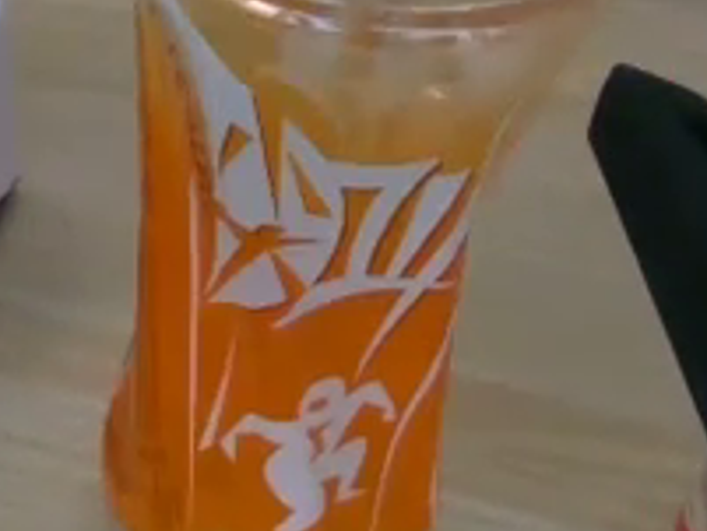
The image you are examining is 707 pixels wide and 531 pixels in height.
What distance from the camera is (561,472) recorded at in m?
0.29

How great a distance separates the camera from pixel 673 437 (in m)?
0.31

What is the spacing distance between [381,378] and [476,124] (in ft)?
0.19

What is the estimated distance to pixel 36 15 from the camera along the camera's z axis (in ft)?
1.32

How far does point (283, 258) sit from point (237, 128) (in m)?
0.03

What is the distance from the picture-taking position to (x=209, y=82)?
0.15 meters

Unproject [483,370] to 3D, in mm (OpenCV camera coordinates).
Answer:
(31, 27, 314)

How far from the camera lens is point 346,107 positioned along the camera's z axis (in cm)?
14.9

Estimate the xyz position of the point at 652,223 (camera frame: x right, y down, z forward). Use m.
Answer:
(0.028, -0.004, 0.120)

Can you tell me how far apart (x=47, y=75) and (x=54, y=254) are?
0.09 metres

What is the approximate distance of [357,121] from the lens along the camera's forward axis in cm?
15.1

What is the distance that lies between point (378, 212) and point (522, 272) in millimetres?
181

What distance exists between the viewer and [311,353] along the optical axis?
0.613 ft

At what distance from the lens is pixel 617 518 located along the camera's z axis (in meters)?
0.29

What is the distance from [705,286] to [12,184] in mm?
245

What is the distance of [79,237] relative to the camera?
0.32 metres

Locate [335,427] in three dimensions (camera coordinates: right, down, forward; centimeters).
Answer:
(-0.4, 2.7, 20.1)

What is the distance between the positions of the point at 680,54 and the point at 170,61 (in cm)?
31.6
